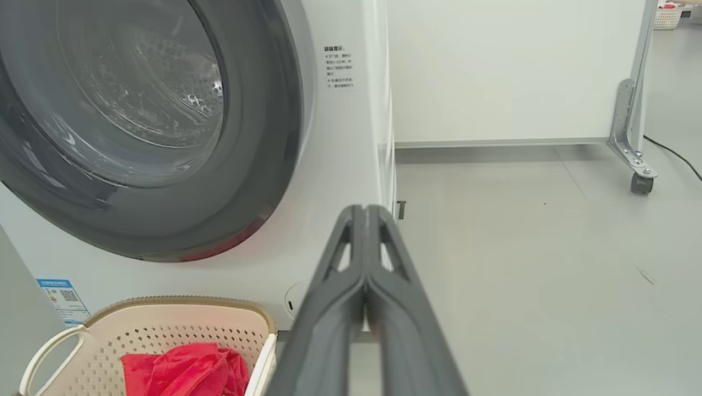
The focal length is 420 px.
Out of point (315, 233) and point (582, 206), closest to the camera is point (315, 233).
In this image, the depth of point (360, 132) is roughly 18.0 inches.
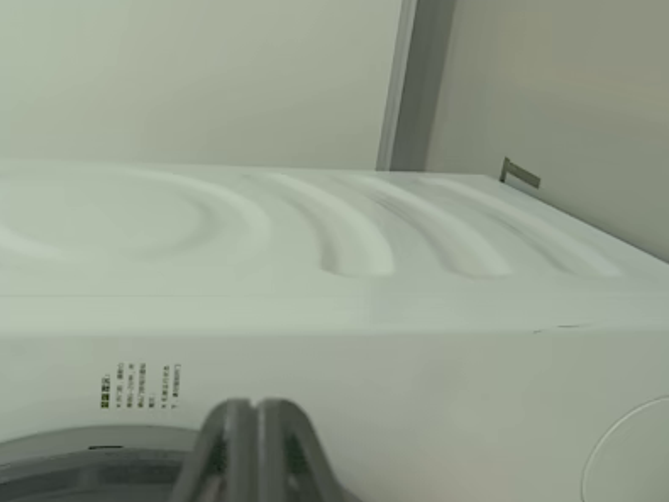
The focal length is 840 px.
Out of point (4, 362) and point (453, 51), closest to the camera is point (4, 362).
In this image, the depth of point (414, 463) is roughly 18.8 inches.
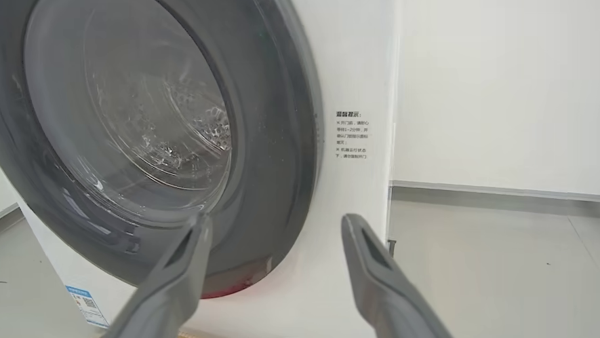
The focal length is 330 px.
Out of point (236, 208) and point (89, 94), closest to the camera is point (236, 208).
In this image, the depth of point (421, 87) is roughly 32.4 inches.
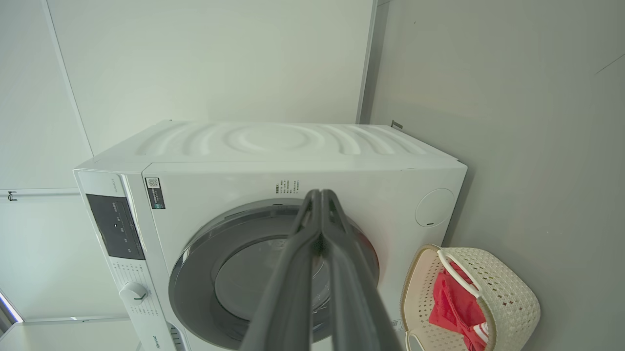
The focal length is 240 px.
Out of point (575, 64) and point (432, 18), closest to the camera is point (575, 64).
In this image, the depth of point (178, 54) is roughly 31.6 inches.
